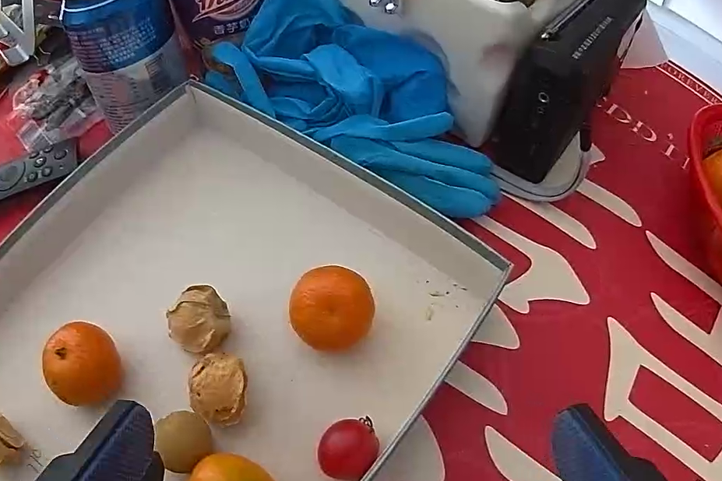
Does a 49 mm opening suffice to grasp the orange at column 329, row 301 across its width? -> yes
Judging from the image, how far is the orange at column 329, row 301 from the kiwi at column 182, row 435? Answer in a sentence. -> The actual distance between the orange at column 329, row 301 and the kiwi at column 182, row 435 is close to 79 mm.
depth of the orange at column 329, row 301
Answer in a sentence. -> Relative to the camera, the orange at column 329, row 301 sits at a depth of 189 mm.
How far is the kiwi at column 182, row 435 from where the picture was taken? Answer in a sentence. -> The kiwi at column 182, row 435 appears at a camera distance of 170 mm.
